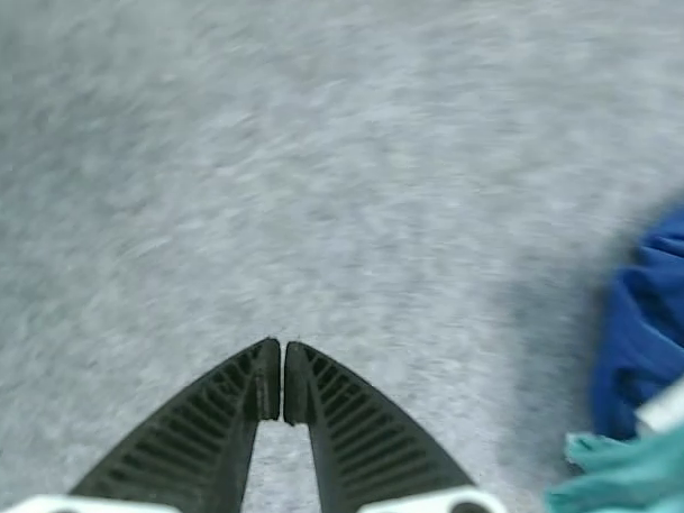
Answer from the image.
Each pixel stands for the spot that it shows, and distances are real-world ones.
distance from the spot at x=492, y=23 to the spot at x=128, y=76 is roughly 155 millimetres
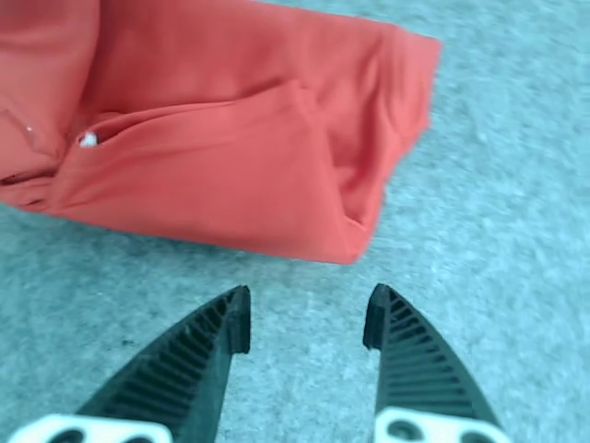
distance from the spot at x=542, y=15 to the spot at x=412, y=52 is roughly 101 millimetres
